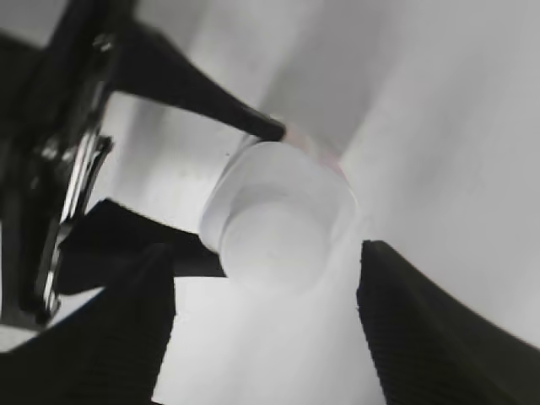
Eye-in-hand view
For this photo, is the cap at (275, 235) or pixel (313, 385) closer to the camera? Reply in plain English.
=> The cap at (275, 235) is the nearer one.
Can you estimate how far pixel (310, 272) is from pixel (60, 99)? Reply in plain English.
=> It's about 0.103 metres.
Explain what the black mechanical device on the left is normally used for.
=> It is used for grasping and holding things.
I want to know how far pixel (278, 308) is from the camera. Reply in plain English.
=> About 0.299 metres from the camera.
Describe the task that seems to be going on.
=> Gripping a white object
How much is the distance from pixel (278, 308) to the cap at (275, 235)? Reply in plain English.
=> About 0.172 metres, straight-line.
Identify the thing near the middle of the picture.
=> A white object with a rounded, cap-like end
